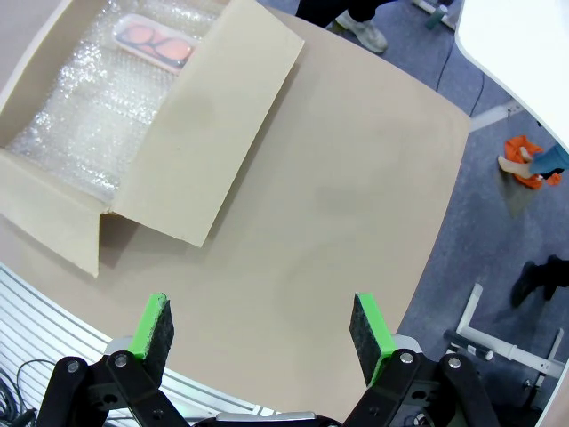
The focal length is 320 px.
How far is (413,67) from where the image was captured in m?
1.46

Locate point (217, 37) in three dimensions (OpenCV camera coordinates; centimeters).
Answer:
(-8.7, -23.4, 36.2)

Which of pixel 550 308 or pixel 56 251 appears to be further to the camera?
pixel 550 308

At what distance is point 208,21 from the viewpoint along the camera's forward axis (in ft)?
1.44

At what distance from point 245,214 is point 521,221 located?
181.8 cm

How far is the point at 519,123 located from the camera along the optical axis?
5.148 ft

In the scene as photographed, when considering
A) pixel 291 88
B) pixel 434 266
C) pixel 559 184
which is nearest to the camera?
pixel 291 88

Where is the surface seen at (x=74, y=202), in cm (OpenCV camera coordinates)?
(-24.8, -2.1, 32.1)

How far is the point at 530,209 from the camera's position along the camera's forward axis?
1.55m

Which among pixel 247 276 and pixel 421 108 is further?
pixel 421 108

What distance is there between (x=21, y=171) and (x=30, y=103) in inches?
5.75

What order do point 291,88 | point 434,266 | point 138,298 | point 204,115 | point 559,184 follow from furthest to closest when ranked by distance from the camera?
point 559,184 → point 434,266 → point 291,88 → point 138,298 → point 204,115

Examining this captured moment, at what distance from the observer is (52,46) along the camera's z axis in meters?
0.35

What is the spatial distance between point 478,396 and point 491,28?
2.682 ft

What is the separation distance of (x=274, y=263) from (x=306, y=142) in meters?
0.18

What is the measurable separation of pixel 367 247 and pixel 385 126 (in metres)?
0.19

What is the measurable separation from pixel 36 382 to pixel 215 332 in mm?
535

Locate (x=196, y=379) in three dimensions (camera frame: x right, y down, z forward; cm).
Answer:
(-13.5, 24.2, 43.4)

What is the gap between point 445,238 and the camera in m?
1.47

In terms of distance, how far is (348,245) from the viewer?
0.47 m

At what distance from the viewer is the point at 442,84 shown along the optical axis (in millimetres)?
1480

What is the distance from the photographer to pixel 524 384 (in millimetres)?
1556

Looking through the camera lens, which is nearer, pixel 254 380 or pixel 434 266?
pixel 254 380
